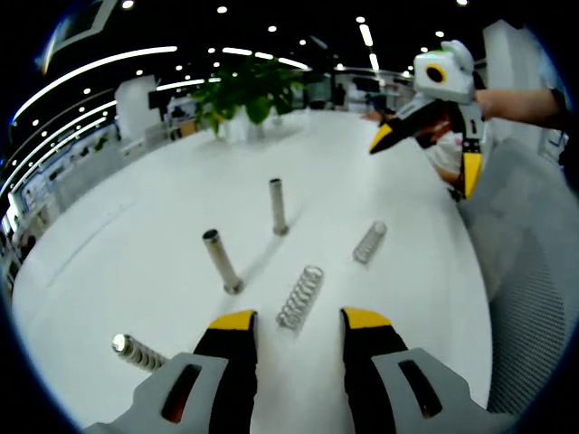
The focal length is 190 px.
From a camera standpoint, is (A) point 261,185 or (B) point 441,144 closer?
(A) point 261,185

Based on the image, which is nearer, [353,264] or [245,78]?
[353,264]

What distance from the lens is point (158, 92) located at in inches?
84.53

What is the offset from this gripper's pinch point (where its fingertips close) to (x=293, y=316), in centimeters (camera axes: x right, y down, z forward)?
(-0.4, 0.9, 0.8)

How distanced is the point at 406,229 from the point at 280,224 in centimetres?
14.0

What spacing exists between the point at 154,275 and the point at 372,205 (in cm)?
26.6

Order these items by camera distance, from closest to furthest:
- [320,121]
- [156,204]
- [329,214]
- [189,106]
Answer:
[329,214] → [156,204] → [320,121] → [189,106]

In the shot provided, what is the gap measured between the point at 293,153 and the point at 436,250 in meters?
0.356

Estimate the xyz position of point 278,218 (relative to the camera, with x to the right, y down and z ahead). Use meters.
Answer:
(-0.016, -0.003, 0.186)

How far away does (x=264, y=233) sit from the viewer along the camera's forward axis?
0.655 feet

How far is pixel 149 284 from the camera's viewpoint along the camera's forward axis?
14.2cm

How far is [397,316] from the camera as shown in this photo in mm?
114

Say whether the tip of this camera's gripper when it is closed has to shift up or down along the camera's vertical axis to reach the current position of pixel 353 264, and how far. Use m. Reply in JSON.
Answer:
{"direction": "up", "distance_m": 0.021}

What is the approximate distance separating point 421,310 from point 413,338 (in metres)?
0.026

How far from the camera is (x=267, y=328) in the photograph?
0.117m

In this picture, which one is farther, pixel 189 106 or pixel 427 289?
pixel 189 106

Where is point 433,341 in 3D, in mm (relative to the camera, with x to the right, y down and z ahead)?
(100, 86, 90)

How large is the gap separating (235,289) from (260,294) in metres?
0.020

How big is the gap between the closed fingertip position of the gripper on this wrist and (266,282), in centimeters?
4.4

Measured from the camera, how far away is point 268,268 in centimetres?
16.2

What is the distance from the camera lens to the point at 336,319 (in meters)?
0.120

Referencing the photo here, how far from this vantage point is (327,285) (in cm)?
14.4

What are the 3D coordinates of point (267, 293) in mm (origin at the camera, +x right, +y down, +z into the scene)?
(-21, 56, 141)

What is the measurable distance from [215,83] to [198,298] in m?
0.594

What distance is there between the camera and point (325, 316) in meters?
0.123

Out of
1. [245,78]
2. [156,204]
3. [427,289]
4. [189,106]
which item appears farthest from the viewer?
[189,106]

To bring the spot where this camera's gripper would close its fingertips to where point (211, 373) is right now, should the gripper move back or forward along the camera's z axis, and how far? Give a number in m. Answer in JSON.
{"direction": "back", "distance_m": 0.067}
